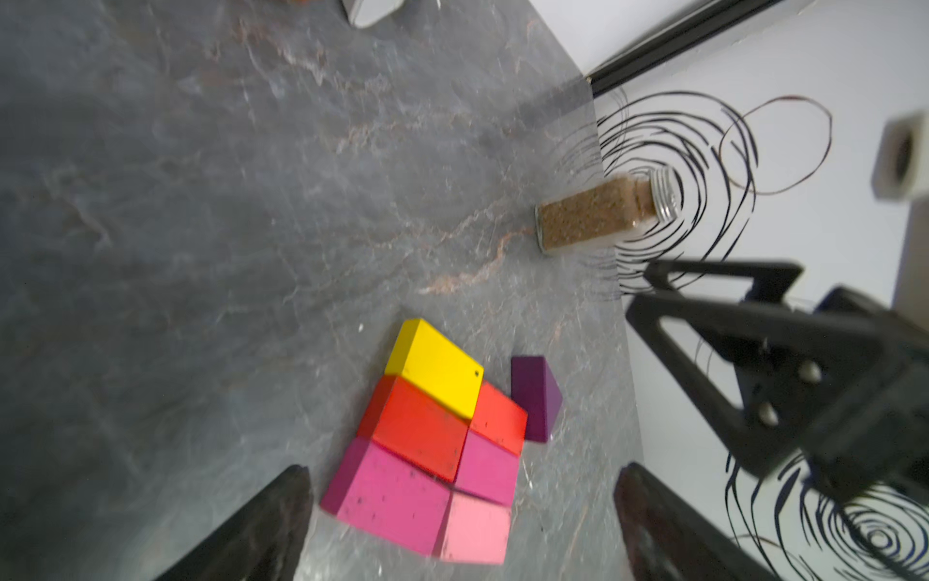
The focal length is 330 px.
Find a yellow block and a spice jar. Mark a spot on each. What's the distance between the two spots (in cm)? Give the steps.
Yellow block: pixel (427, 359), depth ≈ 17.2 cm
Spice jar: pixel (588, 221), depth ≈ 28.9 cm
Gap in the image plane ≈ 16.1 cm
Depth gap = 28.9 − 17.2 = 11.7 cm
Distance = √(gap in the image plane² + depth gap²) = √(16.1² + 11.7²) = 19.9 cm
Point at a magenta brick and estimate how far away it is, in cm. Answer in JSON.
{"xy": [382, 497], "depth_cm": 14.2}
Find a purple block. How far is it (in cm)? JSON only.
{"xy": [537, 394], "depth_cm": 23.9}
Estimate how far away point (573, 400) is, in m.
0.338
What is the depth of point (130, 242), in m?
0.103
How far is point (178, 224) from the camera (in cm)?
11.2
